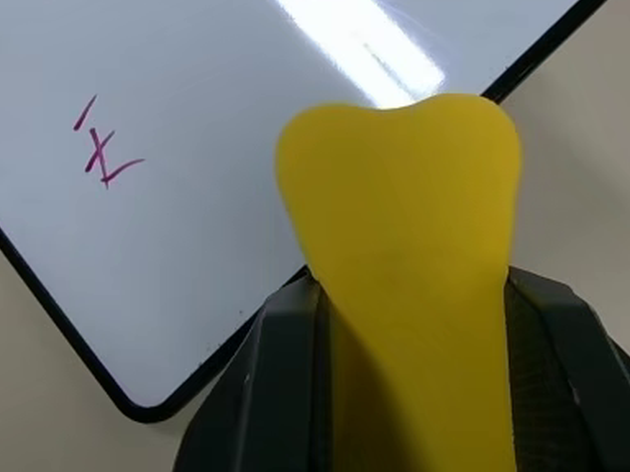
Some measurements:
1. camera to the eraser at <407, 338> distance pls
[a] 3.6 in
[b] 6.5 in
a
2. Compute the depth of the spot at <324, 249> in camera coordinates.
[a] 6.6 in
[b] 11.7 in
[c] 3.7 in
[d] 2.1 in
c
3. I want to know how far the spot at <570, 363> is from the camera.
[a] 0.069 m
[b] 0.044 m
a
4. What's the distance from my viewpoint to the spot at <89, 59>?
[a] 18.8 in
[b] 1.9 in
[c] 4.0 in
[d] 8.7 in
d
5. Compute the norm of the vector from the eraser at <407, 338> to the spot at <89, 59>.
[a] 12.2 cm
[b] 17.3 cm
b
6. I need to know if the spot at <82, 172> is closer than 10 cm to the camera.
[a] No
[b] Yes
a
